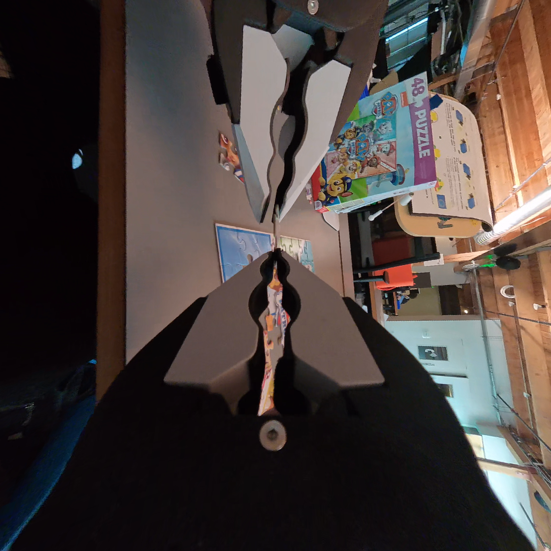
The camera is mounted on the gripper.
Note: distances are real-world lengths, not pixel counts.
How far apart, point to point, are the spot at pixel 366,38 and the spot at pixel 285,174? Roughly 3.3 in
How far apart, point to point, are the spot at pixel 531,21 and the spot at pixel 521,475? Roughly 325.4 in
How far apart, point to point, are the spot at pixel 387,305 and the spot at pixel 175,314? Roughly 182.7 in
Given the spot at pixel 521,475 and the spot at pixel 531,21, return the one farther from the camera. The spot at pixel 521,475
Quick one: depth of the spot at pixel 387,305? Roughly 167.3 in
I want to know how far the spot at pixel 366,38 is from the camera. Roughly 5.1 in
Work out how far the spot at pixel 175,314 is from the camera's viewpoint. Roughly 6.4 in
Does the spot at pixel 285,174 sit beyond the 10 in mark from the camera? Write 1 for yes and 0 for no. 0
